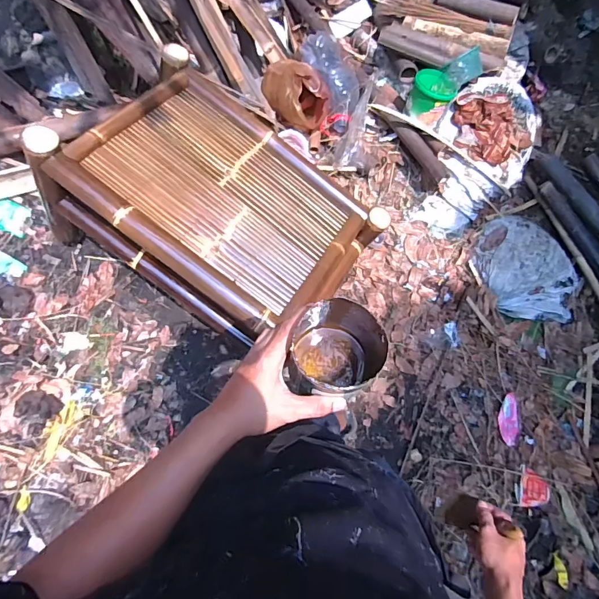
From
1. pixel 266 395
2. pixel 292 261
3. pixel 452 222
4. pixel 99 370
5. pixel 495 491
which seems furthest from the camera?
pixel 452 222

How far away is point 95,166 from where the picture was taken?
1.088 metres

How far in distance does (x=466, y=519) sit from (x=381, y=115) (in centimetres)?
155.2

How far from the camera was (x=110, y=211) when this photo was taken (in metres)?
1.041

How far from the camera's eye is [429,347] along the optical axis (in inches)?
66.32

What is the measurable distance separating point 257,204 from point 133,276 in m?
0.584

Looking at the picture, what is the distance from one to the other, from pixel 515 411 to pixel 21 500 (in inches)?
66.77

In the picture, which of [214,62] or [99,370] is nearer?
[99,370]

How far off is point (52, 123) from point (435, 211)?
60.47 inches

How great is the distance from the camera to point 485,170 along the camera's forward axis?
1707 mm

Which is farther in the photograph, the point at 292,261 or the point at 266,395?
the point at 292,261

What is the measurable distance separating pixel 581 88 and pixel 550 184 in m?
0.811

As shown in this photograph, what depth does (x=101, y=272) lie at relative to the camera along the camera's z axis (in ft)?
4.900

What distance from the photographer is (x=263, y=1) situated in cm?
211.1

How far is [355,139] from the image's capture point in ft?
5.461

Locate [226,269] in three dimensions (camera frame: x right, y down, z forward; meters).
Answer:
(-0.185, -0.085, 1.107)

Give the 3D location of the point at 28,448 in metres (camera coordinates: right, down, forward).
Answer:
(-0.765, 0.415, 1.286)

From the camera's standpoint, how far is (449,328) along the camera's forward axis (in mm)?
1699

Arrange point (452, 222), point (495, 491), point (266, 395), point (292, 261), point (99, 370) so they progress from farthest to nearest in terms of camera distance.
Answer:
point (452, 222) → point (495, 491) → point (99, 370) → point (292, 261) → point (266, 395)

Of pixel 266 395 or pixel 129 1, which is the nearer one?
pixel 266 395

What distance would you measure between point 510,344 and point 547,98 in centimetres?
145.4

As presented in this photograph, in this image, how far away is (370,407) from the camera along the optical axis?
1538 millimetres

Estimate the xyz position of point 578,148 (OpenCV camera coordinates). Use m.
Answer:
(1.507, -0.819, 2.157)
